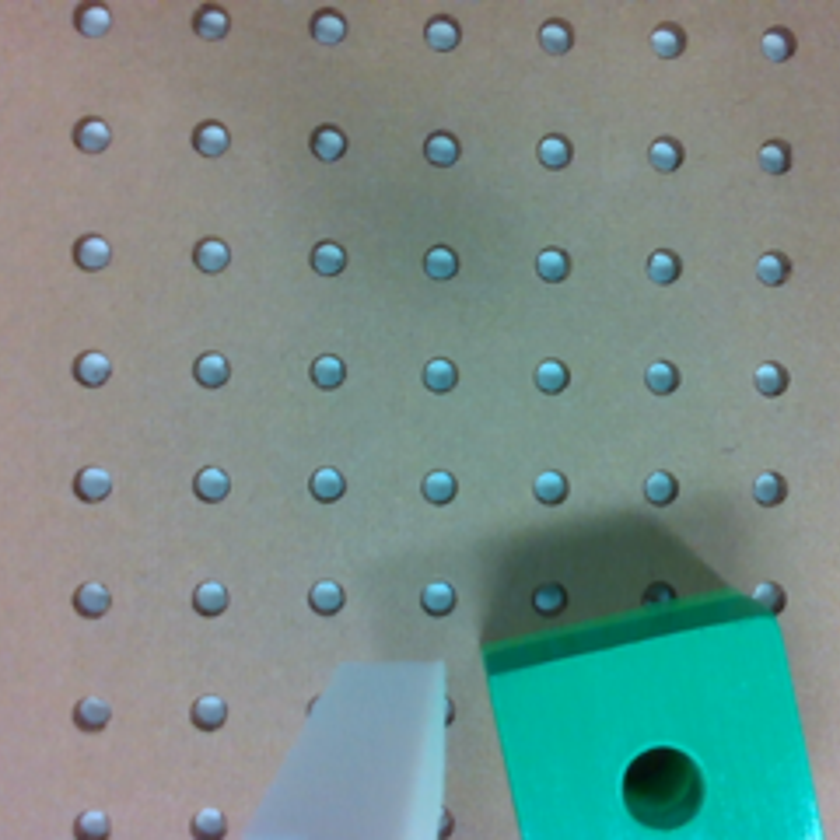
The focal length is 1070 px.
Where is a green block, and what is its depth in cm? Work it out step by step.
Position in the image: (649, 722)
Edges: (509, 768), (797, 709)
Apparent size = sqrt((797 - 509)**2 + (768 - 709)**2) = 294 px
True size ~ 5.9 cm
Depth = focal length * true size / apparent size = 1070 * 5.9 / 294 = 21.5 cm
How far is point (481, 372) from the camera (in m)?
0.24
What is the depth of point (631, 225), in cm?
24.4
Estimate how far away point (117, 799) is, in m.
0.24
